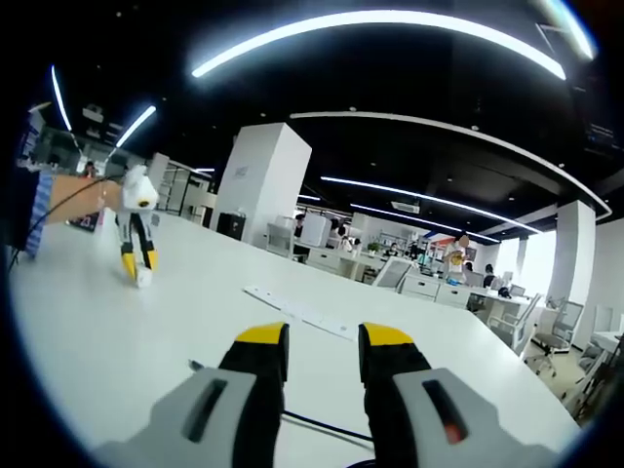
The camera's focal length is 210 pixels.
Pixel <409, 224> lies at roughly 4.75 m from the camera.
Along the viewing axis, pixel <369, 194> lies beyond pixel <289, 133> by 1.65 m.
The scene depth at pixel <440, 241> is 4.46 m.
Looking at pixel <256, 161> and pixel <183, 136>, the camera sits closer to pixel <256, 161>.
